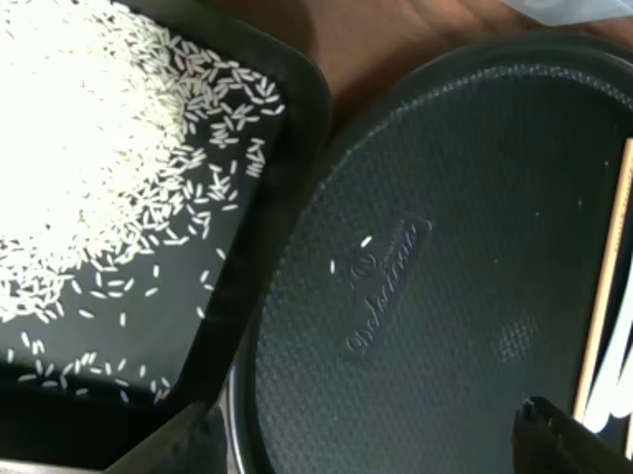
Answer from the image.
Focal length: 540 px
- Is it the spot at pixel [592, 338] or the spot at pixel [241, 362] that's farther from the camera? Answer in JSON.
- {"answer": "spot at pixel [592, 338]"}
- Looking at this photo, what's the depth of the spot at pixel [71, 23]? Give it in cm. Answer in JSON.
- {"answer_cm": 22.0}
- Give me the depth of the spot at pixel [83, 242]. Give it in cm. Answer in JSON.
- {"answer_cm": 23.9}
